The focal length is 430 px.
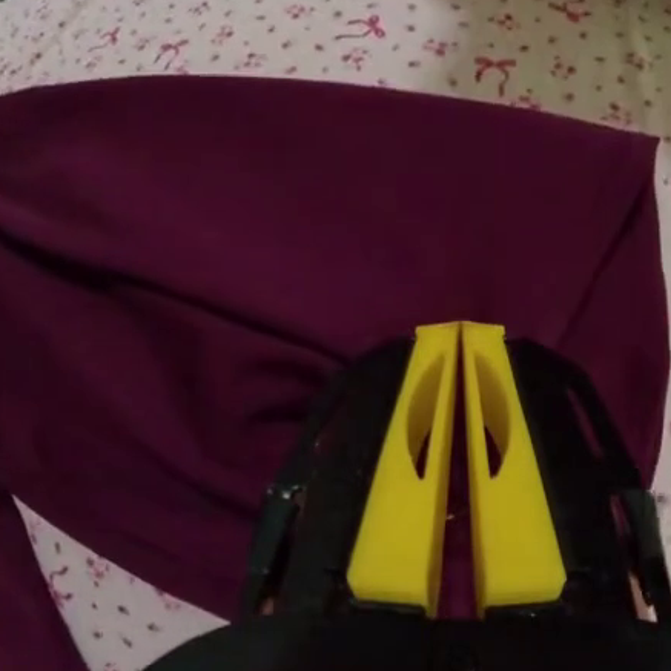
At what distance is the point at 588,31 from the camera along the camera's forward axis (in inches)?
7.59

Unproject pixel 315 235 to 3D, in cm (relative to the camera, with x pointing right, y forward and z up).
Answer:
(-1.0, 19.0, 4.4)

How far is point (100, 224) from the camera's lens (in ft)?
0.667

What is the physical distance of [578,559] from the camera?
0.055m

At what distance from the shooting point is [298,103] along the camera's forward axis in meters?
0.210

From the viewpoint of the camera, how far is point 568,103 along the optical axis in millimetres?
186

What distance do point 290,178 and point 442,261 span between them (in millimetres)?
84

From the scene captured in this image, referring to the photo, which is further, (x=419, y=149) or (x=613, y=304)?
(x=419, y=149)

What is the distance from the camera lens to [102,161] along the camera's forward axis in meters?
0.229

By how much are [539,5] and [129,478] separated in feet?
1.144

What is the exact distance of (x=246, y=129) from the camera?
0.214m

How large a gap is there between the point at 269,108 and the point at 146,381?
148mm

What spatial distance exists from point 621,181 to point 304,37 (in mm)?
205

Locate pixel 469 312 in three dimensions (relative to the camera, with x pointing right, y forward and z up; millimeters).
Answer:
(54, 170, 10)

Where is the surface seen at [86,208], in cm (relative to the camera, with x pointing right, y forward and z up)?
(-13.5, 21.0, 6.5)

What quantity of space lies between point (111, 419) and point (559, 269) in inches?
8.31

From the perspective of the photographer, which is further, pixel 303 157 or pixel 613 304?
pixel 303 157

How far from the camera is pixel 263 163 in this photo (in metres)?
0.206

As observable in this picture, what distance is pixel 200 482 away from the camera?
171mm

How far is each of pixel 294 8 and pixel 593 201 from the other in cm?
23.0

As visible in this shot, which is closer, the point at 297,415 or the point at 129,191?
the point at 297,415
